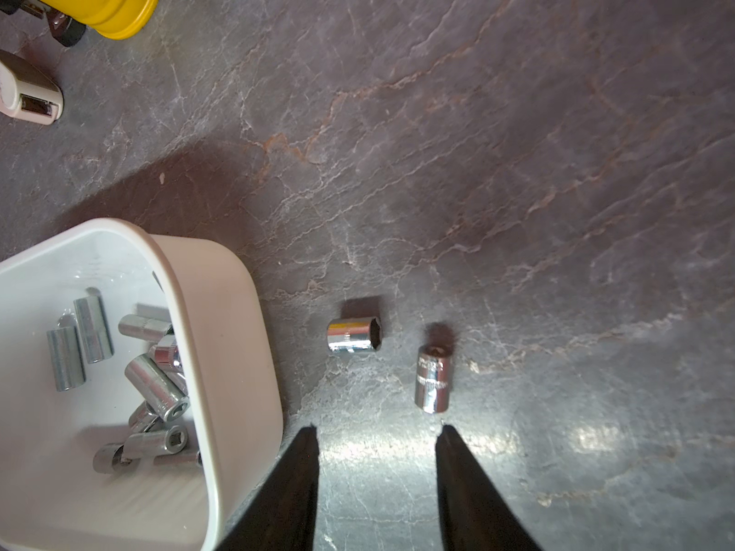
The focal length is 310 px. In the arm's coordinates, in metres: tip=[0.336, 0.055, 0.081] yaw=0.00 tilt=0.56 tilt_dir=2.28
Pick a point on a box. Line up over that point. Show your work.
Box: pixel (232, 333)
Where the gripper would land: (418, 379)
Gap right in the image ≈ -0.091 m
Gap up in the image ≈ 0.017 m
Image right, in the arm's axes = (cos(yaw), sin(yaw)) = (cos(0.00), sin(0.00)) = (1.000, 0.000)
Image up, in the arm's axes = (-sin(yaw), cos(yaw)) = (0.000, 1.000)
Move = gap right × image right + gap up × image up = -0.091 × (1.000, 0.000) + 0.017 × (0.000, 1.000) = (-0.091, 0.017) m
New position = tip + move = (0.336, 0.055) + (-0.091, 0.017) = (0.245, 0.072) m
Distance to move = √((-0.091)² + 0.017²) = 0.093 m
Lined up to begin with (within 0.02 m)? 0.093 ≥ 0.02, so no
